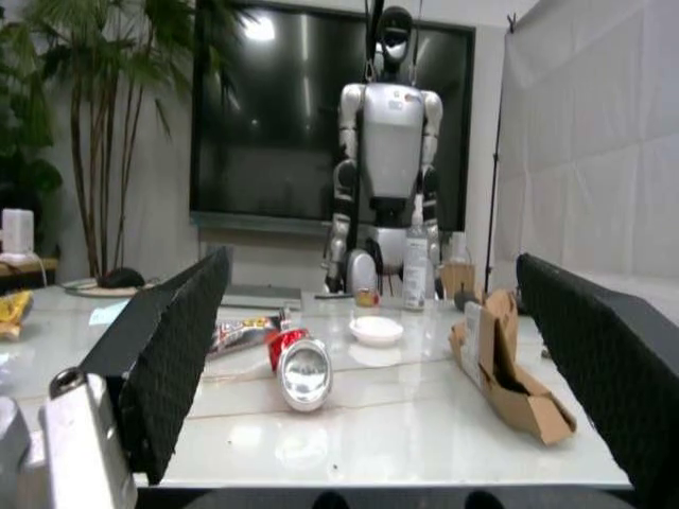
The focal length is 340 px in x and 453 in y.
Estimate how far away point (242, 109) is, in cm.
240.8
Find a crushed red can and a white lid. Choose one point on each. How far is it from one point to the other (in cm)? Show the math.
Crushed red can: pixel (302, 367), depth ≈ 33.9 cm
White lid: pixel (377, 332), depth ≈ 55.6 cm
Offset across the image ≈ 9.9 cm
Depth offset = 55.6 − 33.9 = 21.7 cm
Straight-line distance = √(offset across the image² + depth offset²) = √(9.9² + 21.7²) = 23.9 cm
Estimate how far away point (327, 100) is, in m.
2.44
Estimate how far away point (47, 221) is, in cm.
243.0
